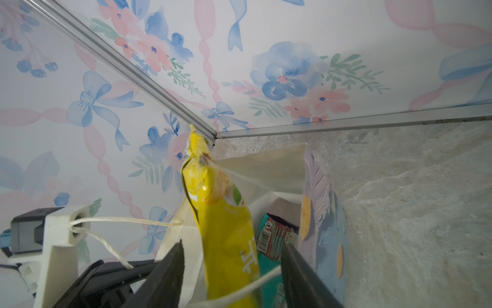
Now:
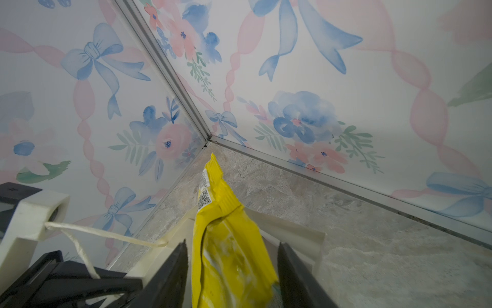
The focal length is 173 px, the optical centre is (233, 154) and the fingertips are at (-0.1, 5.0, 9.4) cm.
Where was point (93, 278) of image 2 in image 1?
[128, 268]
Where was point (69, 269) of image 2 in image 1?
[107, 267]
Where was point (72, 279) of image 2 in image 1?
[111, 273]
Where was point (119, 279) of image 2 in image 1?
[149, 264]
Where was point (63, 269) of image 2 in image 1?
[103, 268]
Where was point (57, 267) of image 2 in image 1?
[98, 268]
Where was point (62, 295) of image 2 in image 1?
[104, 286]
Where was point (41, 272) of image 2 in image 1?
[87, 277]
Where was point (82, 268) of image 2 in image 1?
[118, 264]
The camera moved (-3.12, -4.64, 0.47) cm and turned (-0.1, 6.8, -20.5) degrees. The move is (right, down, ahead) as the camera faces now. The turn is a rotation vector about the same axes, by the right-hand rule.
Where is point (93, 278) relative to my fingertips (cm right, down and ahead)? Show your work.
In image 1: (128, 268)
Lens distortion: small
With the camera's turn undone = (128, 268) rotated by (0.1, -6.8, 20.5) degrees = (60, 227)
Disparity in y = 227 - 278 = -51 px
Pixels from centre = 227 - 154 = 73 px
Depth = (focal length · move down - pixels from centre · move ahead) / disparity = (173 · (-4.64) - 73 · 0.47) / (-51) = (-802.72 - 34.31) / (-51) = -837.03 / (-51) = 16.4 cm
Right of the camera ≈ -13.2 cm
Down from the camera ≈ 11.0 cm
From the fingertips = (right, down, depth) - fingertips = (-13.2, 11.0, 16.4) - (-0.1, 5.0, 9.4) = (-13.1, 6.0, 7.0) cm
Would closing now pinch that exact spot? no
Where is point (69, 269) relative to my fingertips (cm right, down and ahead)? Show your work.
In image 1: (107, 267)
Lens distortion: small
With the camera's turn undone = (107, 267) rotated by (0.1, -6.8, 20.5) degrees = (36, 219)
Disparity in y = 219 - 269 = -50 px
Pixels from centre = 219 - 154 = 65 px
Depth = (focal length · move down - pixels from centre · move ahead) / disparity = (173 · (-4.64) - 65 · 0.47) / (-50) = (-802.72 - 30.55) / (-50) = -833.27 / (-50) = 16.7 cm
Right of the camera ≈ -15.9 cm
Down from the camera ≈ 10.5 cm
From the fingertips = (right, down, depth) - fingertips = (-15.9, 10.5, 16.7) - (-0.1, 5.0, 9.4) = (-15.8, 5.5, 7.3) cm
Would closing now pinch that exact spot? no
